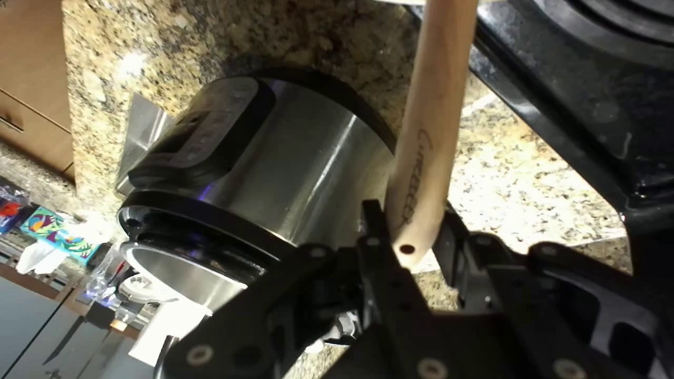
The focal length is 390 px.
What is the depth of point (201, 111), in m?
0.319
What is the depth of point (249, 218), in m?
0.270
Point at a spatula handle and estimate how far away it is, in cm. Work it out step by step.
Location: (434, 105)
Opposite edges: (402, 126), (457, 137)
Span in pixels = sqrt((457 - 402)^2 + (137 - 126)^2) = 56 px
True span: about 2.1 cm
Depth = focal length * true span / span in pixels = 390 * 2.1 / 56 = 14.6 cm
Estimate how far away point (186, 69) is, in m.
0.451
